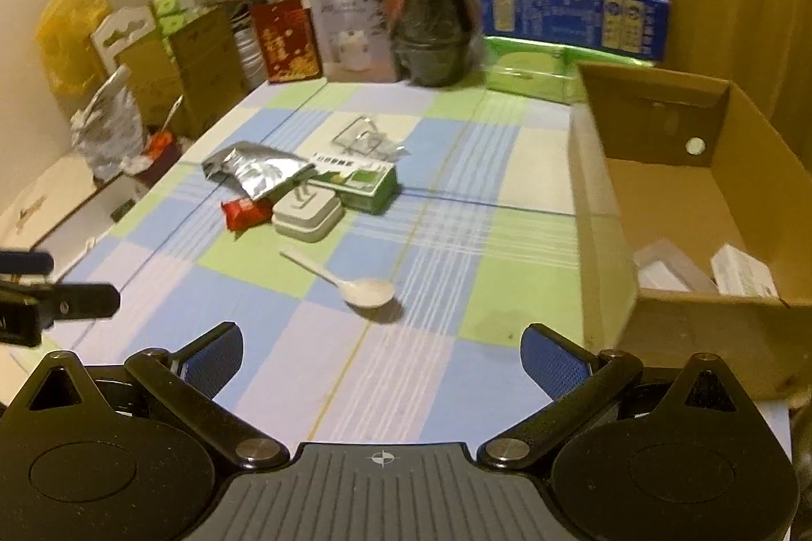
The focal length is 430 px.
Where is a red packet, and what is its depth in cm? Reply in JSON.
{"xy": [246, 213], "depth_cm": 47.3}
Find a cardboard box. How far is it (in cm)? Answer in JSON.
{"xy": [685, 195], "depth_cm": 41.9}
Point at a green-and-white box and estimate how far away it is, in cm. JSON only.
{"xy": [360, 181], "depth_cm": 47.4}
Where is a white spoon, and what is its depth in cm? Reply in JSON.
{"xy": [352, 288], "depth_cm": 38.7}
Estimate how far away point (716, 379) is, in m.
0.06
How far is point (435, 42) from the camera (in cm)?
61.7
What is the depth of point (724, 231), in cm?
36.7
